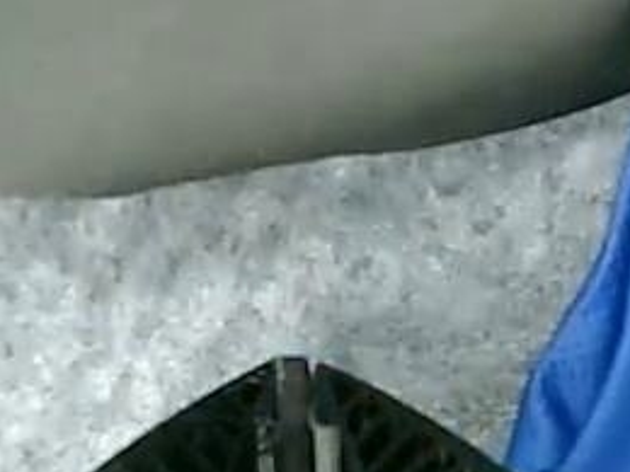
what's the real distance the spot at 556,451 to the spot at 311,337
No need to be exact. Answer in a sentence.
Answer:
distance from the spot at 556,451 to the spot at 311,337 is roughly 32mm
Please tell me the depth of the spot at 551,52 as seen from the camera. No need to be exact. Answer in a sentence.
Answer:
From the lens, the spot at 551,52 is about 125mm away.
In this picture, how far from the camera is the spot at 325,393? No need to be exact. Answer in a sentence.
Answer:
The camera sees the spot at 325,393 at a depth of 119mm.
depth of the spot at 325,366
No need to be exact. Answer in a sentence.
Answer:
The camera is separated from the spot at 325,366 by 125mm.
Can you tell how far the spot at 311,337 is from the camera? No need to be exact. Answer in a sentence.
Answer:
Seen from the camera, the spot at 311,337 lies at a depth of 132mm.
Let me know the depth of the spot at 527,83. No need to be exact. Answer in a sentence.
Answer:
The distance from the camera to the spot at 527,83 comes out to 126mm.
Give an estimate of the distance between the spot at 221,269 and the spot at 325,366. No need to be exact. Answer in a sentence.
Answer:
The distance of the spot at 221,269 from the spot at 325,366 is about 18mm.
